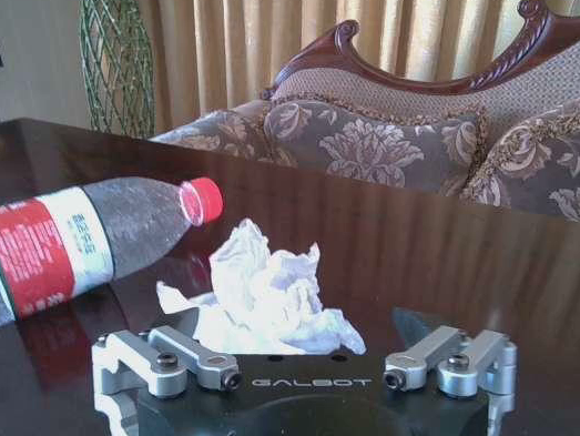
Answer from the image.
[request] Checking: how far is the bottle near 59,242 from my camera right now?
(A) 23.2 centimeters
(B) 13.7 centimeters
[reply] A
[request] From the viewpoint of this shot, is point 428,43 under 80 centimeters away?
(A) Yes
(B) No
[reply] B
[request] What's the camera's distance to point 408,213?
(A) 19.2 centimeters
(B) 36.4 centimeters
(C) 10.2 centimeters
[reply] B
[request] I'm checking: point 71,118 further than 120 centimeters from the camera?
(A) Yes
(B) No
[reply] A
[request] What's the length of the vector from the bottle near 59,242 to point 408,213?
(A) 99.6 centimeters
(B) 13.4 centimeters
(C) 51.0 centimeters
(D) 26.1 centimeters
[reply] D
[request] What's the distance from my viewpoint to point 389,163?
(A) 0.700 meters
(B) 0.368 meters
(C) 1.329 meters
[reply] C
